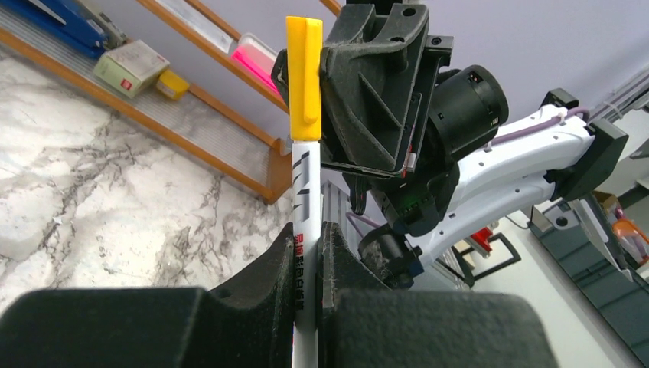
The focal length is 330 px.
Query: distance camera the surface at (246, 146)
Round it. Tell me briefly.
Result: Looks like 61 centimetres.
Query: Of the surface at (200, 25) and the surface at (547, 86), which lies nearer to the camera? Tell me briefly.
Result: Going with the surface at (200, 25).
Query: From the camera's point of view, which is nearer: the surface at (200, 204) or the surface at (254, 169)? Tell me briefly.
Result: It's the surface at (200, 204).
